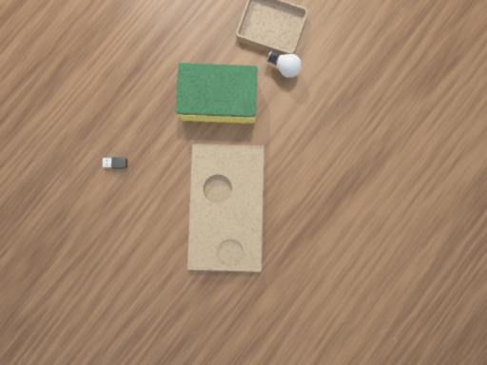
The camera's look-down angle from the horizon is 87 degrees.
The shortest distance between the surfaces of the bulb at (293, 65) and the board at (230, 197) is 3.8 inches.
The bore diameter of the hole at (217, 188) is 1.5 inches.
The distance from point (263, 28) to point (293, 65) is 3.0 inches.
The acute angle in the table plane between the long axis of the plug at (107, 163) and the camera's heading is 88 degrees.
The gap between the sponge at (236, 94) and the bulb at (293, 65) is 0.9 inches.
